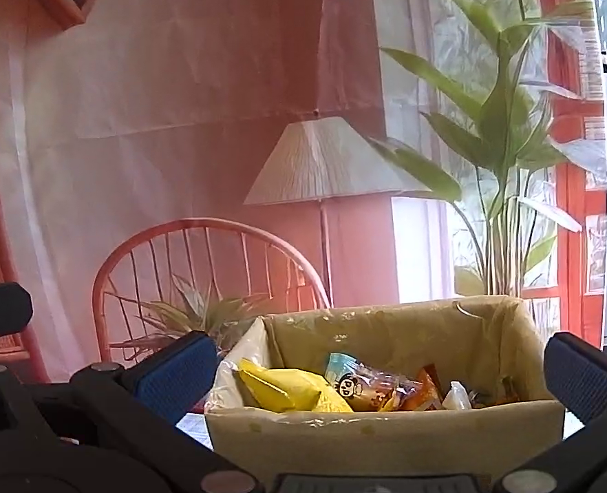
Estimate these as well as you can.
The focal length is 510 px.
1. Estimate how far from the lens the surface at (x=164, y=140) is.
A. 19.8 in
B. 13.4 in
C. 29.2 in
C. 29.2 in
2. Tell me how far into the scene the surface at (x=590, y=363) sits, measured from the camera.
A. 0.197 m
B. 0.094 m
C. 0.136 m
B. 0.094 m
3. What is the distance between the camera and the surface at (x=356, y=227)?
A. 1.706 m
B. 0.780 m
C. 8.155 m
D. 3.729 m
B. 0.780 m
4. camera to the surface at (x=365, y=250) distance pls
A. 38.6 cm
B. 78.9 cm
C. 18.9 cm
B. 78.9 cm
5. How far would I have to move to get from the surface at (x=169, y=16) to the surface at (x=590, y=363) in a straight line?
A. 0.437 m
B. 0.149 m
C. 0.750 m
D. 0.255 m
C. 0.750 m
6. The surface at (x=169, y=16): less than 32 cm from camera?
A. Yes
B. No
B. No
